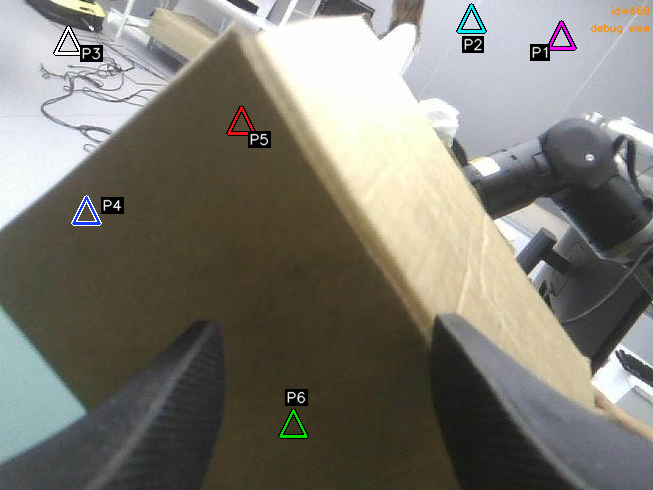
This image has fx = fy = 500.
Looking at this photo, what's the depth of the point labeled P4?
0.12 meters
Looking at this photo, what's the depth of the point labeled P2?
3.45 meters
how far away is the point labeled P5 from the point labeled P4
0.04 meters
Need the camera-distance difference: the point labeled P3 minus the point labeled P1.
0.75 meters
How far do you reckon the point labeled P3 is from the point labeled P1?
3.54 meters
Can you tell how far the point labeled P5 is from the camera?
0.11 meters
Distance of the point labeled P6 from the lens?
0.13 meters
